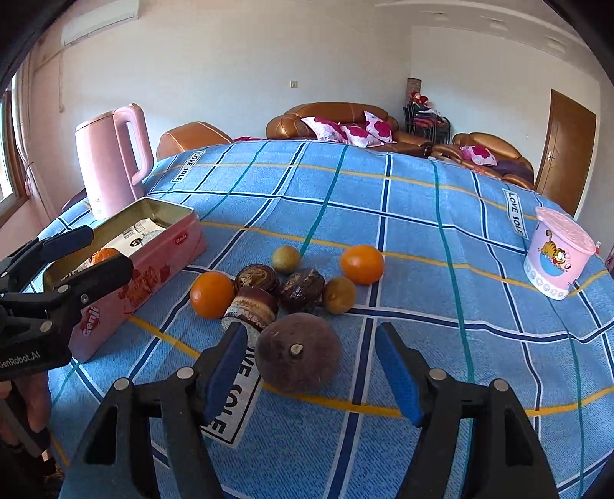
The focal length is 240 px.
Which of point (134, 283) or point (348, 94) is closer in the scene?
point (134, 283)

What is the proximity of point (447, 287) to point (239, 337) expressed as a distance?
0.19 m

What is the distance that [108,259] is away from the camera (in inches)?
3.70

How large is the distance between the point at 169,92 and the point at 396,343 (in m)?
2.50

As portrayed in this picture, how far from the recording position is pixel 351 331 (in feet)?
0.55

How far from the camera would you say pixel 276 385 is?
0.12m

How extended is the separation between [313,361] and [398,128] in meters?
3.87

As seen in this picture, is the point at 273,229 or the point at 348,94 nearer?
the point at 273,229

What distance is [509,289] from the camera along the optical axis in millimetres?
190

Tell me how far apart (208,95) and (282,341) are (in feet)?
8.26

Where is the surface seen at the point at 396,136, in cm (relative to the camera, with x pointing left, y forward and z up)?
(-121.4, 279.0, 179.6)

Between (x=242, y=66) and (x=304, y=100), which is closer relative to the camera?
(x=242, y=66)

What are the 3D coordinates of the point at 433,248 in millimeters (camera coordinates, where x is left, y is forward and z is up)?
(-139, 240, 18)

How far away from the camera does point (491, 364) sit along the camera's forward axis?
0.13 m

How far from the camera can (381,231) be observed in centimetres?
26.4

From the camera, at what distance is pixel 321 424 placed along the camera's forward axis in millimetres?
115

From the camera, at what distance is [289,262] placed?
207mm

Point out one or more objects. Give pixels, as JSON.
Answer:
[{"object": "big brown round fruit", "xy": [297, 357]}, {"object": "pink lidded cup", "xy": [557, 257]}]
